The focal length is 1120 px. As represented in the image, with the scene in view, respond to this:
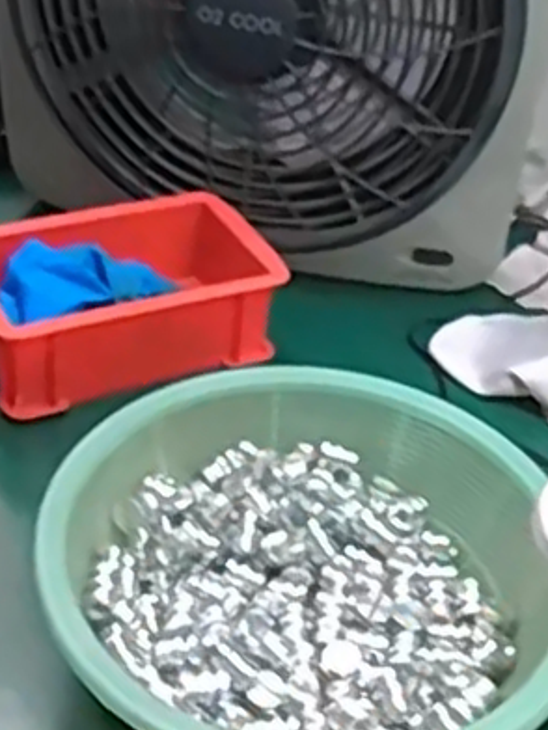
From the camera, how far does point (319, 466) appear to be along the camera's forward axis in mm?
471

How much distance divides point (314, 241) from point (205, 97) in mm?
107

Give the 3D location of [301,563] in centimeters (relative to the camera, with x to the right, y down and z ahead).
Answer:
(1.1, 7.8, 44.6)

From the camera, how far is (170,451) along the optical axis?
1.497 ft

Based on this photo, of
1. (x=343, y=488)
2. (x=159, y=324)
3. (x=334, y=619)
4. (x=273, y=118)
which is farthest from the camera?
(x=273, y=118)

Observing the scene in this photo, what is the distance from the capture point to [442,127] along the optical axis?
1.871 ft

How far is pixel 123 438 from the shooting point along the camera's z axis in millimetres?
437

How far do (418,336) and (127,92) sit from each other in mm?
205

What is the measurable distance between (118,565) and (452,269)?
0.303 metres

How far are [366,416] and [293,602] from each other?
0.279 feet

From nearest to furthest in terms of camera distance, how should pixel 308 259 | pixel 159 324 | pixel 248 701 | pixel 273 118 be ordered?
1. pixel 248 701
2. pixel 159 324
3. pixel 273 118
4. pixel 308 259

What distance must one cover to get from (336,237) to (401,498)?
0.216 m

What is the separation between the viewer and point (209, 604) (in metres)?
0.417

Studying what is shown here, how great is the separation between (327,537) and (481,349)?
0.608 ft

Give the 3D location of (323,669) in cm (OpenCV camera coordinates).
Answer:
(1.8, 10.9, 40.7)

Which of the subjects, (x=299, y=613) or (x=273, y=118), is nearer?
(x=299, y=613)

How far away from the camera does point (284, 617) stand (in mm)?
427

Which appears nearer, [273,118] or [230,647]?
[230,647]

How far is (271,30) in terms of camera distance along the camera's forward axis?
55.3 centimetres

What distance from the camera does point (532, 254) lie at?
68.6cm

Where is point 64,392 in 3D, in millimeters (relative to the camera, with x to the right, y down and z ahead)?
(-98, 13, 524)

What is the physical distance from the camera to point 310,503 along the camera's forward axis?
45.6cm

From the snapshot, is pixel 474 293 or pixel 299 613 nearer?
pixel 299 613
